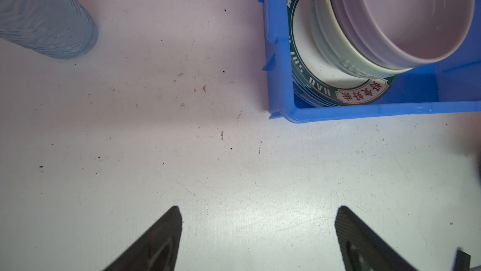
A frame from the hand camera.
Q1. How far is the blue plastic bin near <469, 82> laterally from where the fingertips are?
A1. 35.1cm to the right

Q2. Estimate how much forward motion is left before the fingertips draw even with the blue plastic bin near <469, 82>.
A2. 22.3cm

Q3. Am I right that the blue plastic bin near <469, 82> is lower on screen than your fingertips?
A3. no

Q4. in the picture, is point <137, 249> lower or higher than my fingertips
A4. lower

